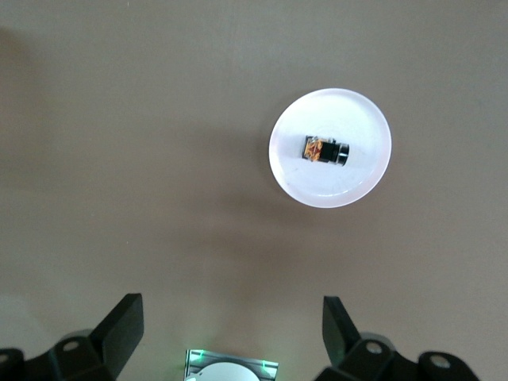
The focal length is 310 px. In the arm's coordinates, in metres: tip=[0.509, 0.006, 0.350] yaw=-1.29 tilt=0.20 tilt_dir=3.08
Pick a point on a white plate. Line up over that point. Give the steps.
White plate: pixel (339, 114)
Going straight down, the gripper lands at: (262, 162)
Offset right in the picture ≈ 0.117 m
Offset up in the picture ≈ 0.075 m
Picture right, in the arm's axes = (cos(yaw), sin(yaw)) = (cos(-1.29), sin(-1.29)) = (0.277, -0.961)
Picture up, in the arm's axes = (-sin(yaw), cos(yaw)) = (0.961, 0.277)
Move = offset right × picture right + offset up × picture up = 0.117 × (0.277, -0.961) + 0.075 × (0.961, 0.277) = (0.104, -0.092) m
New position = tip + move = (0.509, 0.006) + (0.104, -0.092) = (0.613, -0.086) m
Distance to move = √(0.104² + (-0.092)²) = 0.139 m
Lined up to begin with (within 0.02 m)? 0.139 ≥ 0.02, so no
